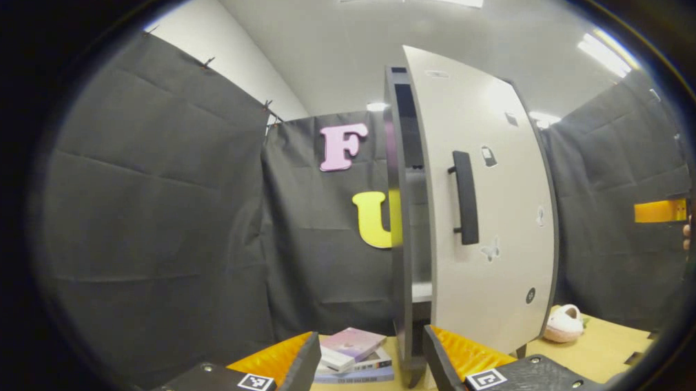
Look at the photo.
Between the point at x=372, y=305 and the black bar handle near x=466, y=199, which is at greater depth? The point at x=372, y=305
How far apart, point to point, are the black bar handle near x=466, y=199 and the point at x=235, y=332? 3.4 ft
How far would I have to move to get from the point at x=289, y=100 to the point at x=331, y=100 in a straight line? 2.3 ft
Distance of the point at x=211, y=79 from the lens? 2.7 ft
